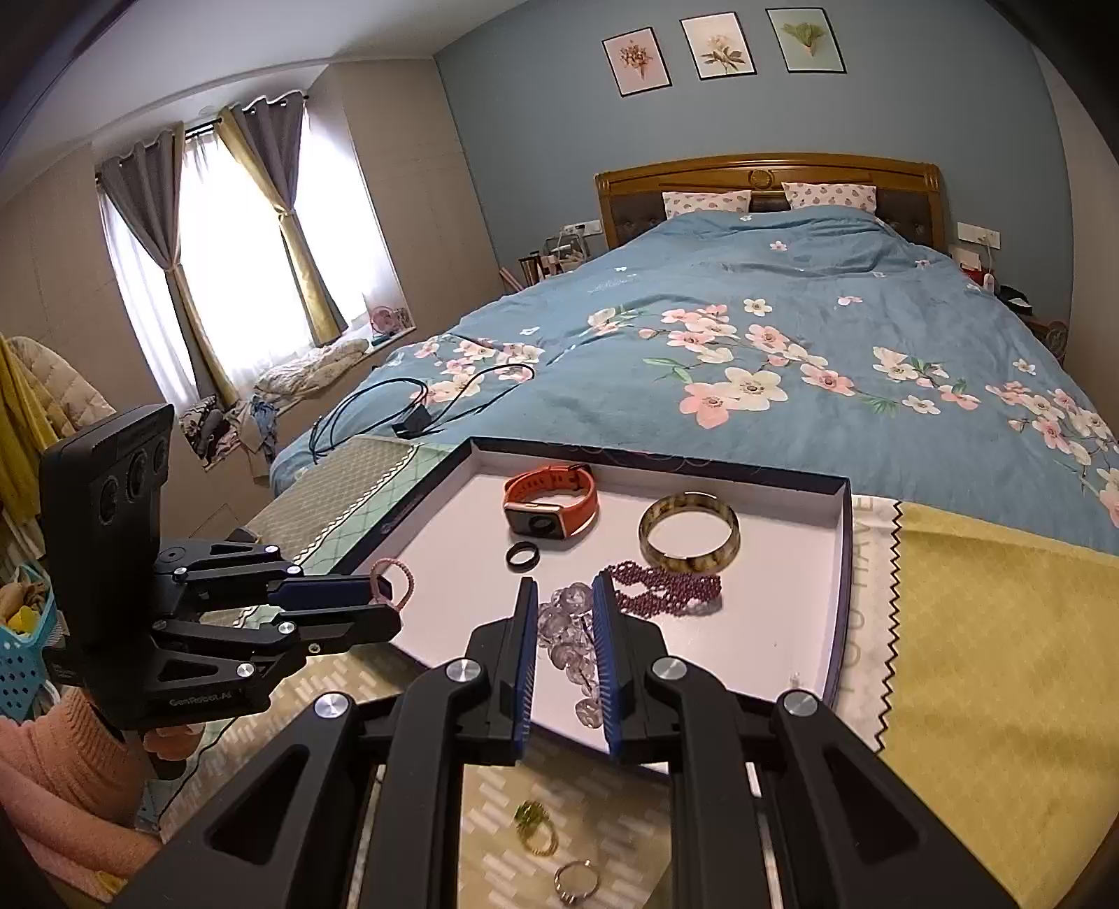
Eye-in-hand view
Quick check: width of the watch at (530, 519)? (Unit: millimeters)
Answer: 62
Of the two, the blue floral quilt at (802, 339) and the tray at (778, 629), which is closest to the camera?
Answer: tray
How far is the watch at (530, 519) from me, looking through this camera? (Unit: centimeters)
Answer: 27.9
